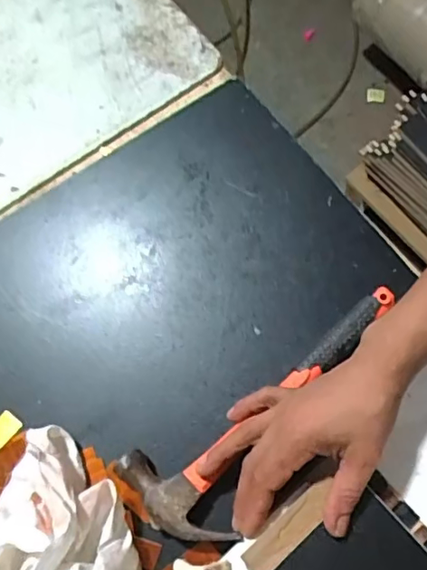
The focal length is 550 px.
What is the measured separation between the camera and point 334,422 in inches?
13.35

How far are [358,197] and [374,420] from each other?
3.327ft

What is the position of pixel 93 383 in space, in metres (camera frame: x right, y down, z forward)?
(-0.092, 0.081, 0.450)

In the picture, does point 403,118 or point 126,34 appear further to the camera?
point 403,118

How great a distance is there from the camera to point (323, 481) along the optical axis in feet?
1.18

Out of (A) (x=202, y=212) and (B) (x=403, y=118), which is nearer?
(A) (x=202, y=212)

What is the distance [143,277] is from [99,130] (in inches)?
5.70

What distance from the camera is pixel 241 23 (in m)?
1.50

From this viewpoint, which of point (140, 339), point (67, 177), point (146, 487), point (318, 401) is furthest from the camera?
point (67, 177)

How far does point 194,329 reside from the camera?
46.2cm

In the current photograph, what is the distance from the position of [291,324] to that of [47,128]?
0.912 ft

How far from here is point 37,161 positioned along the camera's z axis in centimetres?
52.0

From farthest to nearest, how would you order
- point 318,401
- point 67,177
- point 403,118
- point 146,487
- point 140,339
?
point 403,118
point 67,177
point 140,339
point 146,487
point 318,401

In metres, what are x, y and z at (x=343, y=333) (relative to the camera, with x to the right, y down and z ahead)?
(0.106, 0.040, 0.424)

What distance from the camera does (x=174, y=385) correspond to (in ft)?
1.45

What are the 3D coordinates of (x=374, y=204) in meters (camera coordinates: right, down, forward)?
(0.367, -0.178, 1.206)

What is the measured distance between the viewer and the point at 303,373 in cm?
41.4

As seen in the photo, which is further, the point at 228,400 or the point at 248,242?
the point at 248,242

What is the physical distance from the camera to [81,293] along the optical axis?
481 mm

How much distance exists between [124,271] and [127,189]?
7.4 cm

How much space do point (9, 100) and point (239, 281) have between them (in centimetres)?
26.3

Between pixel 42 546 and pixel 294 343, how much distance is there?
0.23m

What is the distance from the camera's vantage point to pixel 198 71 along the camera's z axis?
21.01 inches
